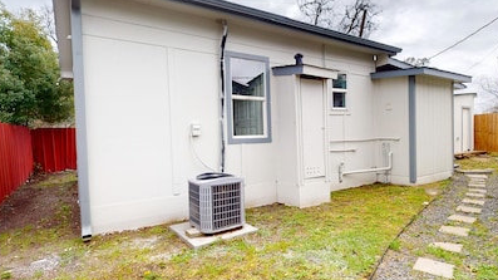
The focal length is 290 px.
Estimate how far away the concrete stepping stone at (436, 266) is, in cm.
282.8
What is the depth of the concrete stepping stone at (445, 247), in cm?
332.8
